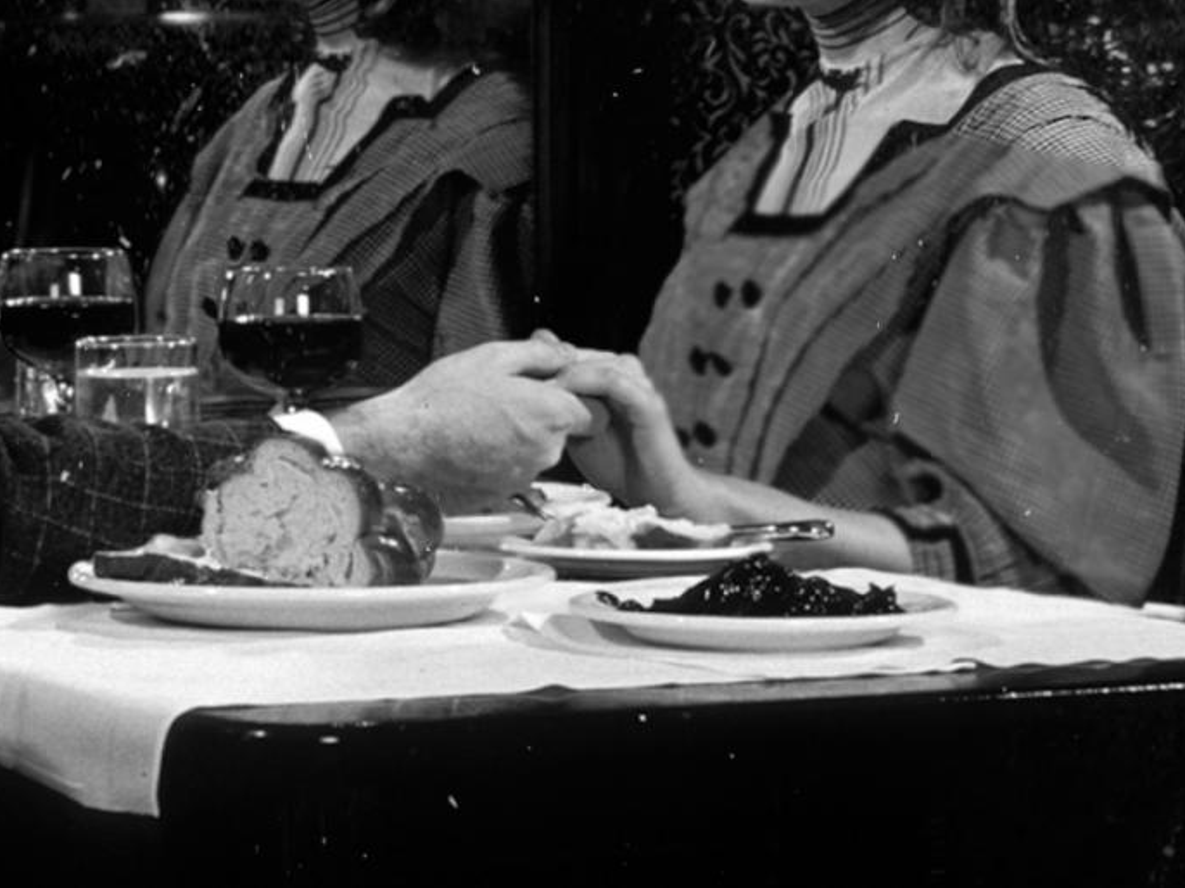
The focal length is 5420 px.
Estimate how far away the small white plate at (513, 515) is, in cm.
464.5
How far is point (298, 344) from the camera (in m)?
4.61
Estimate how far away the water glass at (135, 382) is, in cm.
486.9
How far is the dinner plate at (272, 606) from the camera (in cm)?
362.5
